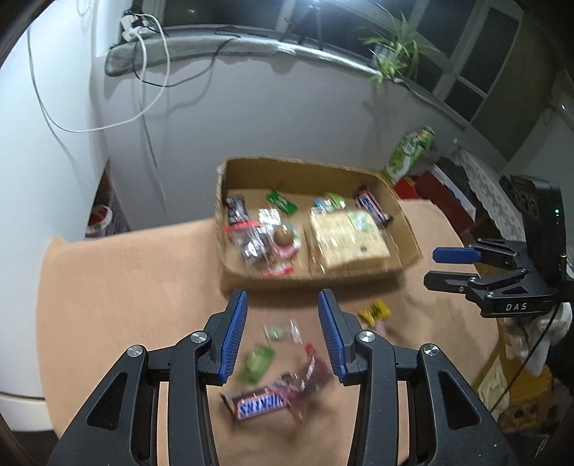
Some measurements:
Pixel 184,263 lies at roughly 24 centimetres from the camera.
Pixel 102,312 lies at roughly 18 centimetres from the camera.
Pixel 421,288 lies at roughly 30 centimetres from the camera.
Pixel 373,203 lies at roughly 32 centimetres from the camera.
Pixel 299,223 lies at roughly 31 centimetres from the camera.
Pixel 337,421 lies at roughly 17 centimetres from the camera.
